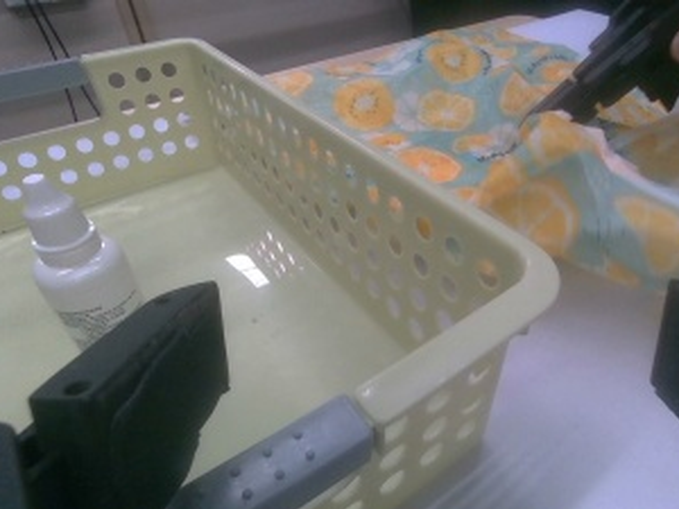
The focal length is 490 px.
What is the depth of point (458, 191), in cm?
30.6
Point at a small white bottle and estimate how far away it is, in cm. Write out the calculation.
Location: (78, 270)
Edges: (35, 277), (98, 233)
Span in pixels = sqrt((98 - 35)^2 + (277 - 233)^2) = 77 px
Physical span ≈ 2.6 cm
Depth = focal length * physical span / span in pixels = 490 * 2.6 / 77 = 16.5 cm
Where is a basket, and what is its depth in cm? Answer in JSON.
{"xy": [363, 193], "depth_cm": 19.2}
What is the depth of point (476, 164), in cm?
33.2
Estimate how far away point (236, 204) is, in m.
0.303
